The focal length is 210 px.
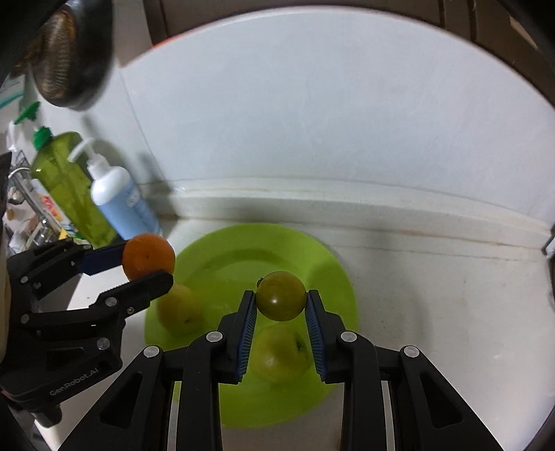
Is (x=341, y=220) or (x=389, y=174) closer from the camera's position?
(x=389, y=174)

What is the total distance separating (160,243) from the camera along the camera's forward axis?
13.5cm

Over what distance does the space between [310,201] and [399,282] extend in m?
0.14

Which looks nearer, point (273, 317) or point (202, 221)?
point (273, 317)

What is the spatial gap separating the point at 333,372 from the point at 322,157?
202 mm

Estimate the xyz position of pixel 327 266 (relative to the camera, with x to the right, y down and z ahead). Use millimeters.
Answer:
(48, 29, 213)

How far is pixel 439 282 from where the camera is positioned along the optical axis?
0.20m

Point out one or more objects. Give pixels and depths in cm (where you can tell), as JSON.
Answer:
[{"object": "dark strainer", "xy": [69, 59]}, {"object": "plate", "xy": [333, 271], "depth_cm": 20.9}, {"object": "dark green round fruit", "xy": [281, 300], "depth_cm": 10.7}, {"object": "green dish soap bottle", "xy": [69, 187]}]

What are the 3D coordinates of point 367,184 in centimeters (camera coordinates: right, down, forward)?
(10.0, -6.2, 22.6)

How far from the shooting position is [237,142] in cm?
21.7

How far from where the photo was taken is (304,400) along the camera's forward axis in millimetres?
136

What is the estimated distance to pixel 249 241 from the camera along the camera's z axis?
24.9 centimetres

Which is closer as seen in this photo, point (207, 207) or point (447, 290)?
point (447, 290)

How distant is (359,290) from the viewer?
211mm

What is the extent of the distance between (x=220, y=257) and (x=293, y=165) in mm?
136

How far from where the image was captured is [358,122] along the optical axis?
0.567ft

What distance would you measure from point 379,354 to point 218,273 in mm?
202

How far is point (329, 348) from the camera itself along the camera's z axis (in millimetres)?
72
